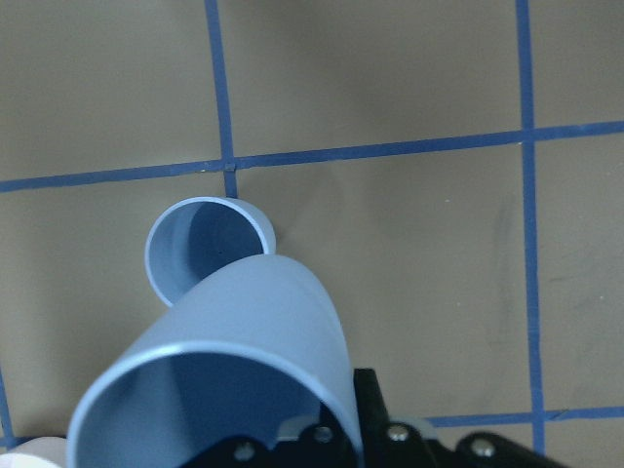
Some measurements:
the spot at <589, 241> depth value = 364 millimetres
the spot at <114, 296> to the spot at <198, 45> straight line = 226 millimetres
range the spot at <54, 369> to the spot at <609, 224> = 494 millimetres
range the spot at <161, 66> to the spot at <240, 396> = 288 millimetres
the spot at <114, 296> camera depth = 399 millimetres
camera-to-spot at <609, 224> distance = 362 millimetres
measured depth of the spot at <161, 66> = 369 millimetres
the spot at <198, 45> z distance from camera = 365 millimetres
